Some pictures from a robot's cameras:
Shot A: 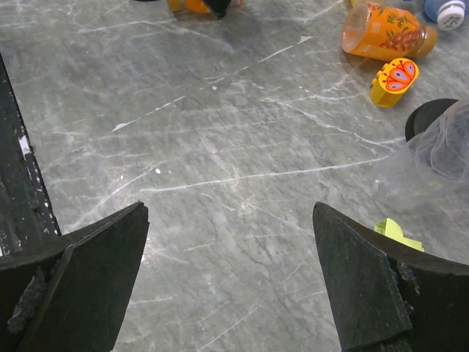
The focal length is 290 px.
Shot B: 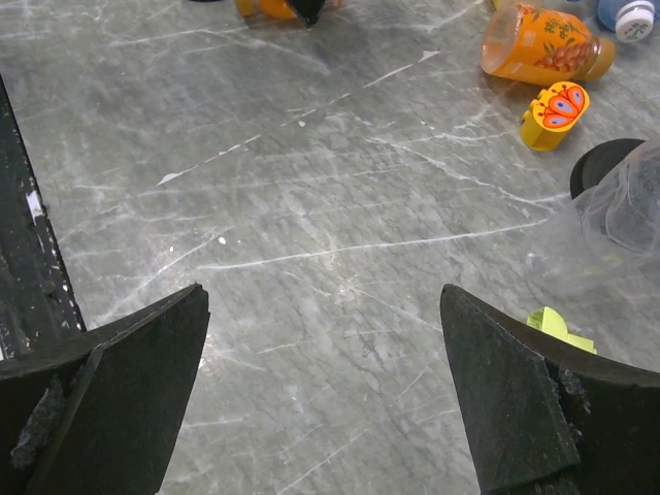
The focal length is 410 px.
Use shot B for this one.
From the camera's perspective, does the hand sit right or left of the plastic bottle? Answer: Left.
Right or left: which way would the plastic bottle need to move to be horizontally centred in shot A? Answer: Left.
